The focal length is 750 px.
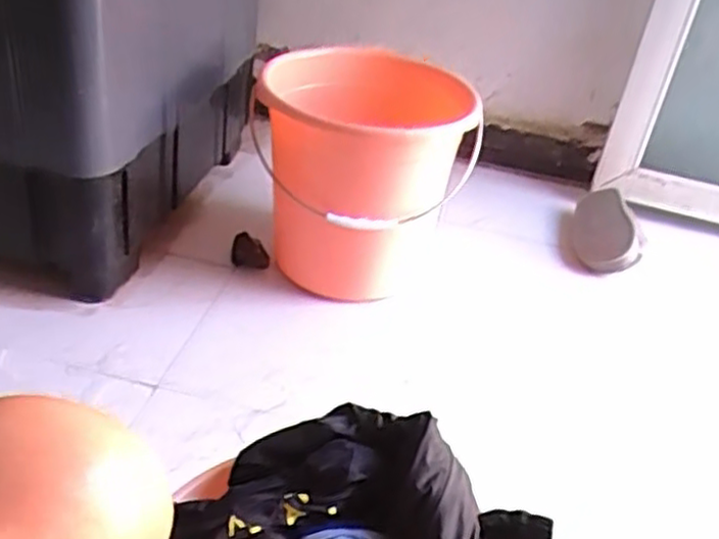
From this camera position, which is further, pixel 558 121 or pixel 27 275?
pixel 558 121

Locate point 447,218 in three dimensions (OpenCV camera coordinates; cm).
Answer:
(15.4, -8.8, 130.6)

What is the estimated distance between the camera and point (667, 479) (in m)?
1.31

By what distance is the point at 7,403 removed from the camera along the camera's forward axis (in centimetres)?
31.5

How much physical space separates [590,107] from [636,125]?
106 millimetres

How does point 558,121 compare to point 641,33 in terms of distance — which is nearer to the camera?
point 641,33

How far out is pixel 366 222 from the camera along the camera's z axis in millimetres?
1084

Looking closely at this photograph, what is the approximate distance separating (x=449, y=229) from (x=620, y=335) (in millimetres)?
377

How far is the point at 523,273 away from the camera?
1359 millimetres

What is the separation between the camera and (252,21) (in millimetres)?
1255

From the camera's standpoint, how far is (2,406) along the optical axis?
0.31m

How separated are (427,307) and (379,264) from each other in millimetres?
103

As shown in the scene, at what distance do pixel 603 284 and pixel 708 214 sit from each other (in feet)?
0.74

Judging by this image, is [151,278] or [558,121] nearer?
[151,278]

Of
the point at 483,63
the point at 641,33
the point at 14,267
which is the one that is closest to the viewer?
the point at 14,267

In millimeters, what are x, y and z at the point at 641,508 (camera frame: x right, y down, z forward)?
(484, 411, 1285)

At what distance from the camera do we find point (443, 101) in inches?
49.27

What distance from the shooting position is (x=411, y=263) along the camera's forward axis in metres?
1.18

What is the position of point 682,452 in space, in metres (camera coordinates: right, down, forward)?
(0.570, 0.323, 1.321)

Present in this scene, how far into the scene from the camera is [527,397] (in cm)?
126.7

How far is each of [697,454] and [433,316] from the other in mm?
555

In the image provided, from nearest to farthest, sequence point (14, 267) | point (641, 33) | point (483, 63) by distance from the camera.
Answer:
1. point (14, 267)
2. point (641, 33)
3. point (483, 63)

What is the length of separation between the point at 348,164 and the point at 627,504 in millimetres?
772
